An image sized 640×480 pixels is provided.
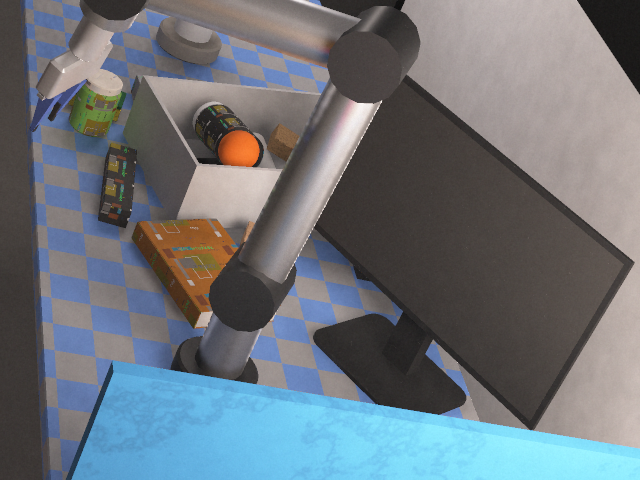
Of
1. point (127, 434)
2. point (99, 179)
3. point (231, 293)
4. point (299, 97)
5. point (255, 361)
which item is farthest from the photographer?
point (299, 97)

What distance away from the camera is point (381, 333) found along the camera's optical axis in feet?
7.824

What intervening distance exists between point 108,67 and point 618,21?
124.88 inches

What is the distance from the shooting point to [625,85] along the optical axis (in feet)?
8.143

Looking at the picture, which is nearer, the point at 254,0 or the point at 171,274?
the point at 254,0

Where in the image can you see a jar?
(96, 104)

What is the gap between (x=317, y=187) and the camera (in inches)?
75.72

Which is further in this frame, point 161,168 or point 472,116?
point 472,116

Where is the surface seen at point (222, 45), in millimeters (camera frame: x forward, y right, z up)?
(3023, -196, 392)

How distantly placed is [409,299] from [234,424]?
2.024 ft

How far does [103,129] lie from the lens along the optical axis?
2553 mm

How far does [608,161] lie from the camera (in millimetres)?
2484

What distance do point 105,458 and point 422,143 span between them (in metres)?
0.745

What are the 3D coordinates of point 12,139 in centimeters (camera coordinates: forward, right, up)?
(410.3, -84.1, 27.5)

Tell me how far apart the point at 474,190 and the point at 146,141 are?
640 mm

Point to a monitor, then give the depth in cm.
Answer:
[461,265], 219.3 cm

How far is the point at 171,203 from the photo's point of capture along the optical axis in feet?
8.004

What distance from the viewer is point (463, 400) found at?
91.33 inches

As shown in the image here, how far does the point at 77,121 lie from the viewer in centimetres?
253.9
